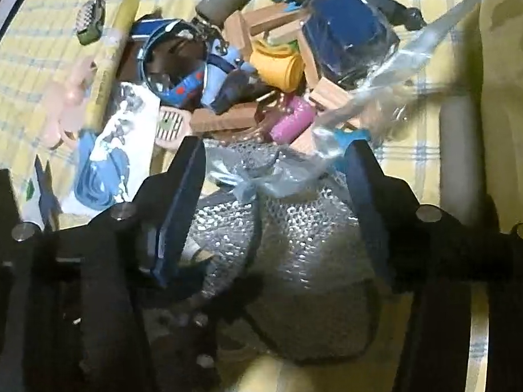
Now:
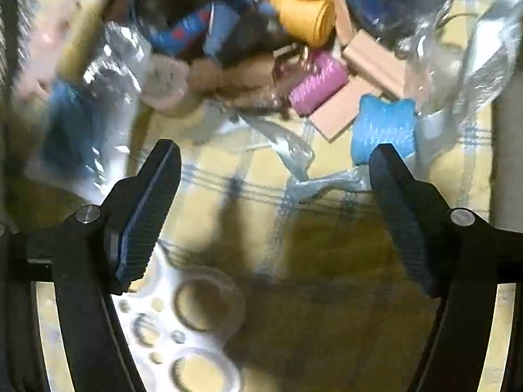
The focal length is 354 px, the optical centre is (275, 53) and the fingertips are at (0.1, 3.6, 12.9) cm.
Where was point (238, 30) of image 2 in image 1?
[226, 85]
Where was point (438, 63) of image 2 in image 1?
[386, 99]
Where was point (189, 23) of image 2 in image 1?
[188, 81]
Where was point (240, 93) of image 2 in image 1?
[232, 134]
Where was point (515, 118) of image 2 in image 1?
[453, 136]
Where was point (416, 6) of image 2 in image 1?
[366, 54]
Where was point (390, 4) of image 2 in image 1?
[343, 55]
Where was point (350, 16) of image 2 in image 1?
[315, 64]
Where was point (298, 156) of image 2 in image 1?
[280, 176]
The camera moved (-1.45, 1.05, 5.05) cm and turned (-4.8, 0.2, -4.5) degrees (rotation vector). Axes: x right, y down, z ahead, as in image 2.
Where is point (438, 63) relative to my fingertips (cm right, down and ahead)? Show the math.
In image 1: (386, 99)
Lens distortion: too large to triangulate
Estimated depth ≈ 16.7 cm
Right of the camera ≈ 8.3 cm
Down from the camera ≈ 0.5 cm
Offset = (right, down, depth) - fingertips = (8.3, 0.5, 16.7) - (0.1, 3.6, 12.9) = (8.2, -3.1, 3.8) cm
Would the fingertips close on that exact spot? no
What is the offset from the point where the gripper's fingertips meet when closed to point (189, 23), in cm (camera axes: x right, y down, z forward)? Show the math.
In image 1: (188, 81)
Lens distortion: too large to triangulate
Estimated depth ≈ 18.7 cm
Right of the camera ≈ -4.7 cm
Down from the camera ≈ -1.6 cm
Offset = (right, down, depth) - fingertips = (-4.7, -1.6, 18.7) - (0.1, 3.6, 12.9) = (-4.8, -5.2, 5.8) cm
Would the fingertips close on that exact spot? no
